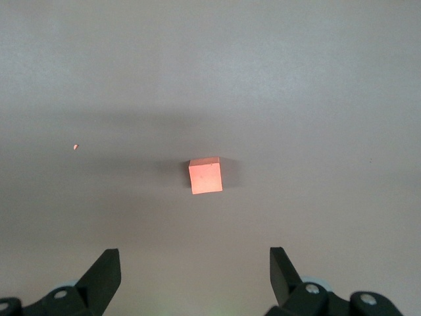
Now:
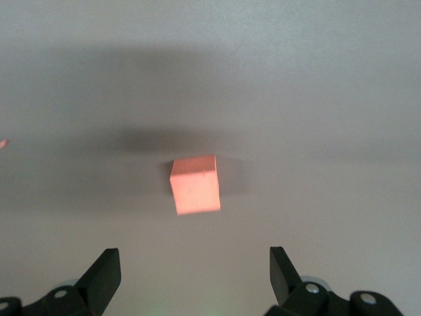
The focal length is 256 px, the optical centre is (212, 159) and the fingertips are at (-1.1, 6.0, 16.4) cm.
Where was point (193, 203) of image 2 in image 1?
[203, 185]
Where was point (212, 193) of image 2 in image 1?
[217, 179]
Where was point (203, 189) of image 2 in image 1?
[211, 176]
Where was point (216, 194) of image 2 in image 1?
[219, 180]
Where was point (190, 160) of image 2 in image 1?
[201, 159]
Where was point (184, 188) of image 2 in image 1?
[197, 175]
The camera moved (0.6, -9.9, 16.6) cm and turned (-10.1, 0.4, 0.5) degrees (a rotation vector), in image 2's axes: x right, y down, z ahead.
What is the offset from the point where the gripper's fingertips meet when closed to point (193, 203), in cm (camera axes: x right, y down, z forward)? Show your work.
Same point in image 1: (203, 185)
Lens distortion: small
With the camera's turn undone = (203, 185) rotated by (10.1, -0.4, -0.5) degrees = (201, 140)
Disparity in y = 140 − 203 = -63 px
Pixels from centre = 140 − 159 = -19 px
Depth = (focal length × move down − pixels from centre × move ahead) ÷ disparity = (256 × (-9.9) − (-19) × 16.6) ÷ (-63) = (-2534.4 − (-315.4)) ÷ (-63) = -2219 ÷ (-63) = 35.2 cm
Right of the camera = (x − centre x) × depth ÷ focal length = (193 − 212) × 35.2 ÷ 256 = -2.6 cm
Down from the camera = (y − centre y) × depth ÷ focal length = (203 − 159) × 35.2 ÷ 256 = 6.1 cm
From the fingertips = (right, down, depth) − fingertips = (-2.6, 6.1, 35.2) − (-1.1, 6.0, 16.4) = (-1.5, 0.1, 18.8) cm
Between the fingers? no
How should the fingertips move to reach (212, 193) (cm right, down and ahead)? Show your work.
Same point in image 1: (217, 179)
Lens distortion: small
With the camera's turn undone = (217, 179) rotated by (10.1, -0.4, -0.5) degrees = (215, 134)
Disparity in y = 134 − 193 = -59 px
Pixels from centre = 134 − 159 = -25 px
Depth = (focal length × move down − pixels from centre × move ahead) ÷ disparity = (256 × (-9.9) − (-25) × 16.6) ÷ (-59) = (-2534.4 − (-415)) ÷ (-59) = -2119.4 ÷ (-59) = 35.9 cm
Right of the camera = (x − centre x) × depth ÷ focal length = (212 − 212) × 35.9 ÷ 256 = 0.0 cm
Down from the camera = (y − centre y) × depth ÷ focal length = (193 − 159) × 35.9 ÷ 256 = 4.8 cm
From the fingertips = (right, down, depth) − fingertips = (0.0, 4.8, 35.9) − (-1.1, 6.0, 16.4) = (1.1, -1.2, 19.5) cm
Between the fingers? no
